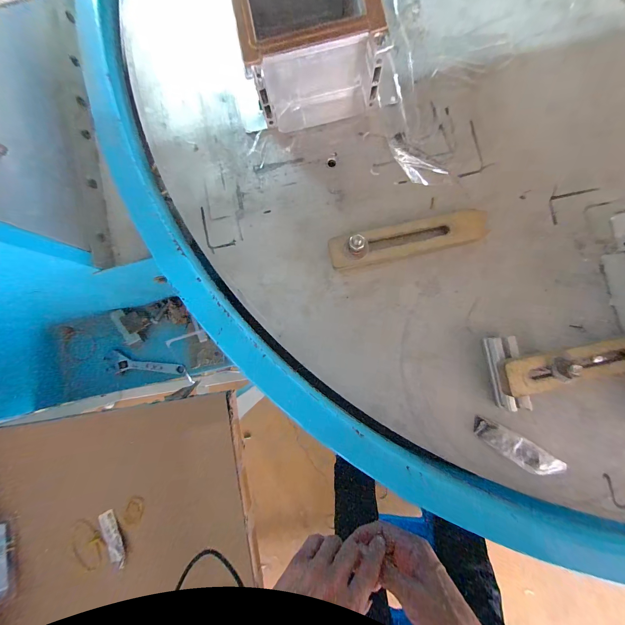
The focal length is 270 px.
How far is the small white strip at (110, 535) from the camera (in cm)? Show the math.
Endpoints: (104, 511), (122, 568)
Actual span ~ 8.7 cm
Apparent span = sqrt((122 - 104)**2 + (568 - 511)**2) = 60 px
Distance = focal length * actual span / apparent span = 270 * 8.7 / 60 = 39.1 cm
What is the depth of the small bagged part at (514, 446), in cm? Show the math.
Endpoints: (474, 417), (563, 472)
Actual span ~ 9.3 cm
Apparent span = sqrt((563 - 474)**2 + (472 - 417)**2) = 105 px
Distance = focal length * actual span / apparent span = 270 * 9.3 / 105 = 23.9 cm
